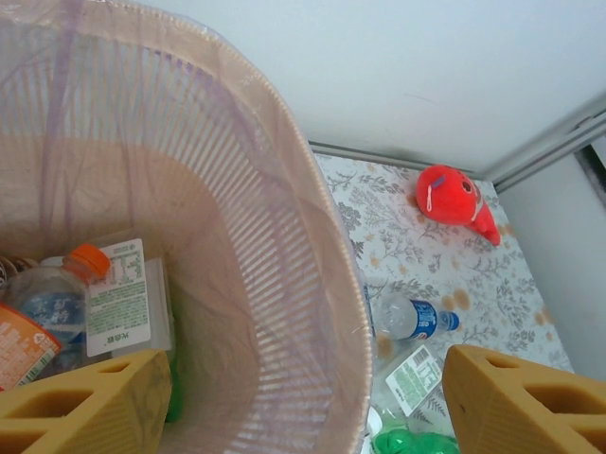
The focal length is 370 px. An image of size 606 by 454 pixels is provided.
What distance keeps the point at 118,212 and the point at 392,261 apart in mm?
438

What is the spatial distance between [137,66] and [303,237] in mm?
135

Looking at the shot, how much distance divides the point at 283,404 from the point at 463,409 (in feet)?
0.45

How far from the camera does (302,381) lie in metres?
0.20

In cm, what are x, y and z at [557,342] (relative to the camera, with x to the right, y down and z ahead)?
(52.2, 23.4, 74.5)

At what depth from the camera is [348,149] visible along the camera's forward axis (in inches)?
29.55

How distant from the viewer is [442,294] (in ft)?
2.12

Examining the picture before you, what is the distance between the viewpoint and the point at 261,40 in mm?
488

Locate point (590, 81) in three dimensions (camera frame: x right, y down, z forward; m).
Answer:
(0.558, -0.278, 0.707)

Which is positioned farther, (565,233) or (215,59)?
(565,233)

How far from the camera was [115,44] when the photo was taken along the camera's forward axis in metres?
0.20

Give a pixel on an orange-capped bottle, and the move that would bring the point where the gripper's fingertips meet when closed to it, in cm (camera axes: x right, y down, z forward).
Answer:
[56, 289], offset (-20.6, 1.8, 21.6)

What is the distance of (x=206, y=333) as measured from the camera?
12.57 inches

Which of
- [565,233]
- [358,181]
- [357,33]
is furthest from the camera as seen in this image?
[565,233]

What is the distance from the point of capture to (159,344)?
30.0 cm

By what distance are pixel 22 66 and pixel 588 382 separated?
0.26 metres

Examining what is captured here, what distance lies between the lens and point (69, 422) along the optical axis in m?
0.06
